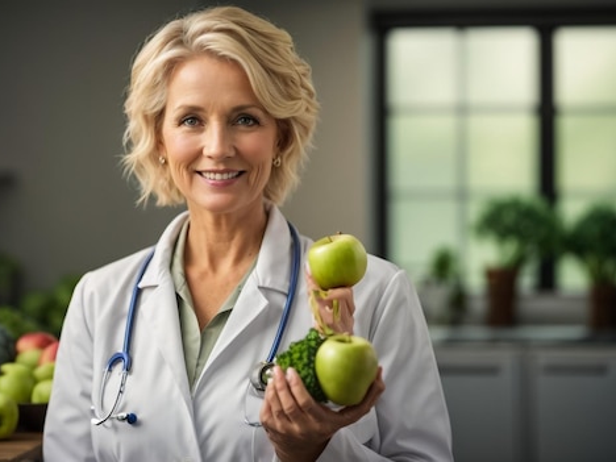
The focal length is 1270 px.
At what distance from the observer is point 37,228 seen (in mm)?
6063

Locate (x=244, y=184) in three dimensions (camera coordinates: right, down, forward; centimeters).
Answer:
(-10, -7, 192)

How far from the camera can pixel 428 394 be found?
1.89m

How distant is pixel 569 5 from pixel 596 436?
2106 mm

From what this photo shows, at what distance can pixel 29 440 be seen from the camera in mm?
2423

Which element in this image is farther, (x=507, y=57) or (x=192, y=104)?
(x=507, y=57)

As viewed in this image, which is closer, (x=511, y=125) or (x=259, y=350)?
(x=259, y=350)

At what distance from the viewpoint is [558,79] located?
639 centimetres

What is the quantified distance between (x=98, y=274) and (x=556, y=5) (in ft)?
15.2

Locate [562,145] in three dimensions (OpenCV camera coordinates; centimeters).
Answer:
(128, -43, 641)

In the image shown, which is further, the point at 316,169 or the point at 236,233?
the point at 316,169

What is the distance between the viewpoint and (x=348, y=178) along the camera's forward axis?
5.89 metres

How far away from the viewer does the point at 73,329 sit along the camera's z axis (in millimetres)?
2060

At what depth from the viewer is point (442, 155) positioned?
646 cm

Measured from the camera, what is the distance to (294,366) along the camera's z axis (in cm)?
162

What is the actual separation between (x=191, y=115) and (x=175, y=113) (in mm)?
24

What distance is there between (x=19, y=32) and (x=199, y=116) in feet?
14.0

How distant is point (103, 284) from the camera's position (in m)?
2.09

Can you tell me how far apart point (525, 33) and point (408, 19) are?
0.59 metres

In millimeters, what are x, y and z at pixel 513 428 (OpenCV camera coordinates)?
(931, 892, 5779)

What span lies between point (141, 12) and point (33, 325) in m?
2.81
